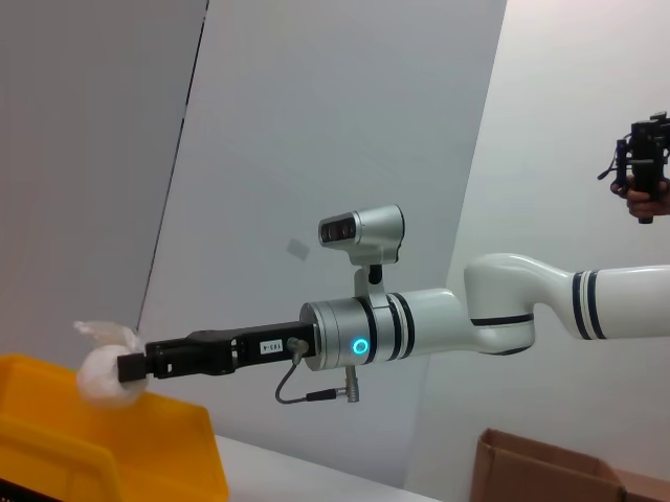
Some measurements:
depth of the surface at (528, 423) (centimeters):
300.7
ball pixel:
(102, 375)
